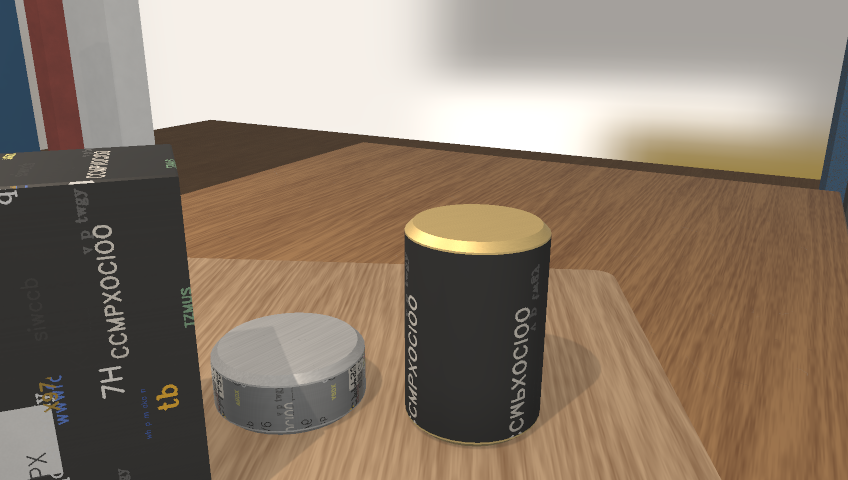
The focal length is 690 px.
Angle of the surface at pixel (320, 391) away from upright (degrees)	0
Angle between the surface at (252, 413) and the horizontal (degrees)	90
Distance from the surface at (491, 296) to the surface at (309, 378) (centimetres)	10
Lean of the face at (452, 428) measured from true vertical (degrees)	0
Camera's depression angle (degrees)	18
